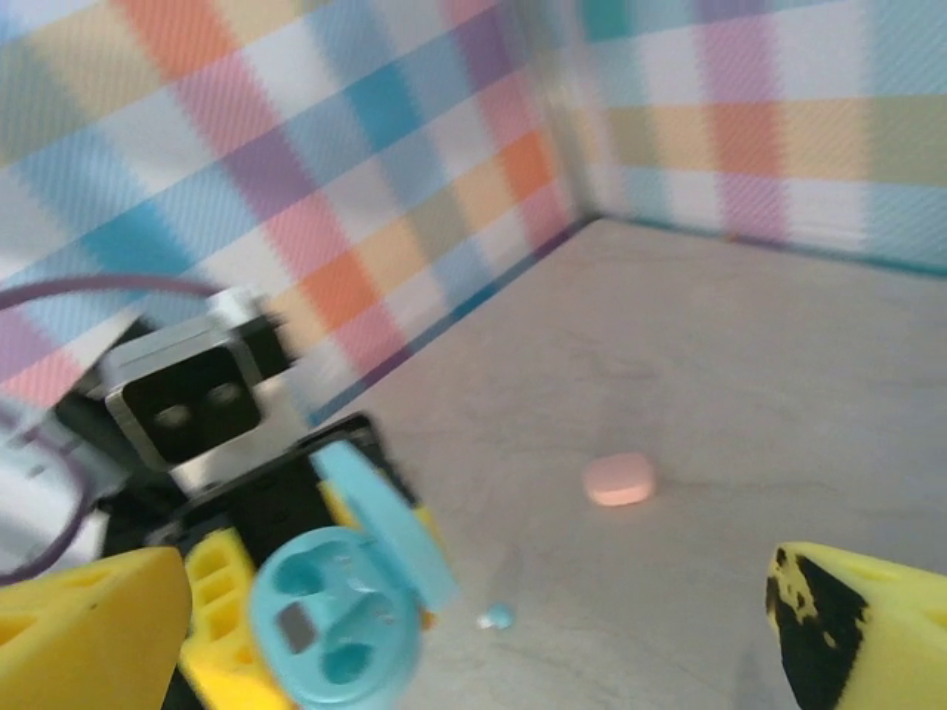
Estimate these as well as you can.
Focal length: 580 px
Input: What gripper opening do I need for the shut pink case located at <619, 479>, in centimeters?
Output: The shut pink case located at <619, 479>: about 5.9 centimeters.
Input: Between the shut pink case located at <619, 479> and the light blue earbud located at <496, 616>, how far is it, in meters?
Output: Looks like 0.150 meters.
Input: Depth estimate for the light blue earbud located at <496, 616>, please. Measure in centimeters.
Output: 45.4 centimeters from the camera.
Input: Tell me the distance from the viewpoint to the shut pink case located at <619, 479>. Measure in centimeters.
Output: Maybe 49.2 centimeters.
